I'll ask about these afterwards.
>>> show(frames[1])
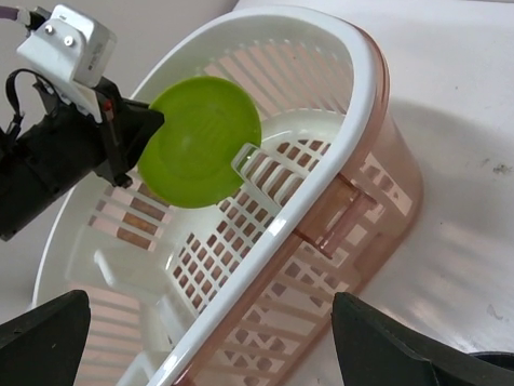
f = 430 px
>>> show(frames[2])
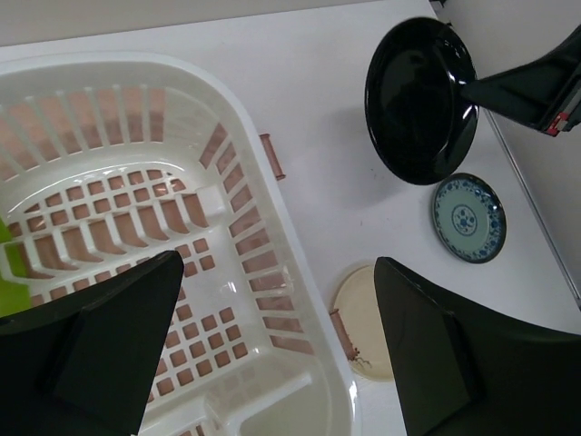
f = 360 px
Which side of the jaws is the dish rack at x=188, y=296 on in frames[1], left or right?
left
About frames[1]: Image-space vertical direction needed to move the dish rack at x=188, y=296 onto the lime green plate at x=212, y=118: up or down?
up
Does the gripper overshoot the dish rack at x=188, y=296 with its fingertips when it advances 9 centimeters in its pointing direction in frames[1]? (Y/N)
N
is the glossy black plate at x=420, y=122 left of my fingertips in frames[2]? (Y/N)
N
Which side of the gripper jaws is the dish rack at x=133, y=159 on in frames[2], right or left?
left
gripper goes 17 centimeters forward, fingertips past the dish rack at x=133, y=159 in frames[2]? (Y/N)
N
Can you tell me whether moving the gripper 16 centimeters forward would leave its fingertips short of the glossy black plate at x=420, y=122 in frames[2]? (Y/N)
Y
